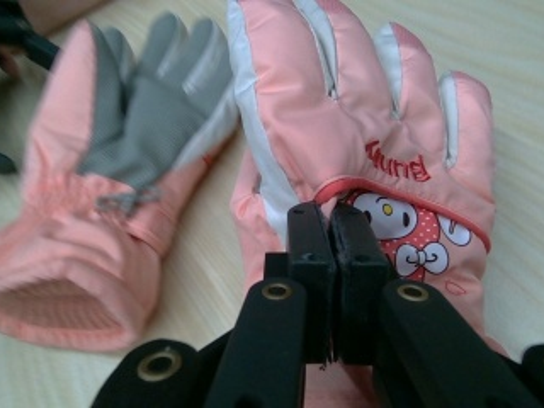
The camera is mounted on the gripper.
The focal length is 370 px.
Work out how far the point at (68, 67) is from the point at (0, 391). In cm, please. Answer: 17.2 centimeters
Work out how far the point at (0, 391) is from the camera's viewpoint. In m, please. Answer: 0.182 meters
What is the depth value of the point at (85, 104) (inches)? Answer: 7.9 inches
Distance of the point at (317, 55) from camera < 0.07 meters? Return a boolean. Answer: False
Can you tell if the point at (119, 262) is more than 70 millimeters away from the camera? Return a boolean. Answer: True
